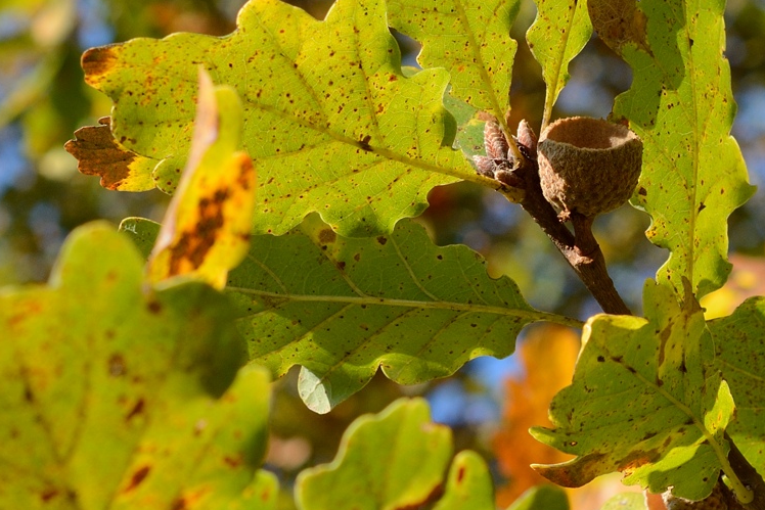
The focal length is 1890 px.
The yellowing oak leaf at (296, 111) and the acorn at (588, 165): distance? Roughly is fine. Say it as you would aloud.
Forty-six millimetres.
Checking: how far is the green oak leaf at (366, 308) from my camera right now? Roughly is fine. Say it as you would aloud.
Three hundred seven millimetres.
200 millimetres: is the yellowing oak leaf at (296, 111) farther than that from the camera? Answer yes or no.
Yes.
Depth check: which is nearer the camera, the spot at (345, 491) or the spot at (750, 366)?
The spot at (345, 491).
